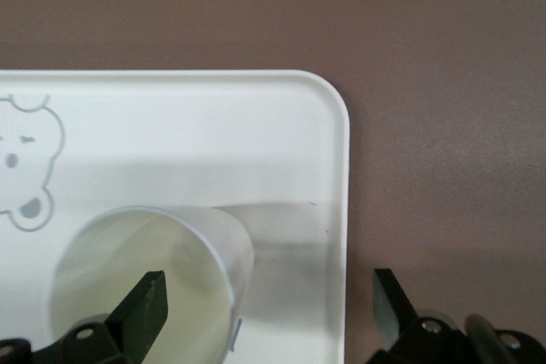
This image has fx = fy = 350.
Input: Do I correct left or right to get aligned with the tray near x=182, y=137?
(A) left
(B) right
Output: (A) left
Input: How far forward along the gripper's axis does the tray near x=182, y=137 sit relative to the gripper's fingertips?
(A) 66 mm
(B) 104 mm
Output: (A) 66 mm
Input: Up or down, going by the wrist camera, to point the end effector at the tray near x=182, y=137?
(A) up
(B) down
Output: (A) up
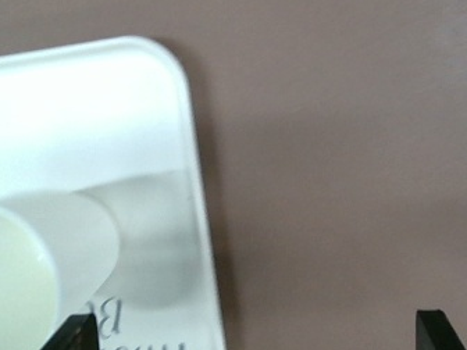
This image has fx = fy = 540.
Input: Do I correct left or right to get aligned with the tray near x=53, y=122?
(A) right
(B) left
Output: (B) left
Input: How far forward along the gripper's axis does the tray near x=53, y=122 sit relative to the gripper's fingertips?
(A) 156 mm
(B) 280 mm
Output: (A) 156 mm
Input: Up or down, going by the wrist camera, to point the end effector at the tray near x=53, y=122?
(A) up
(B) down
Output: (A) up
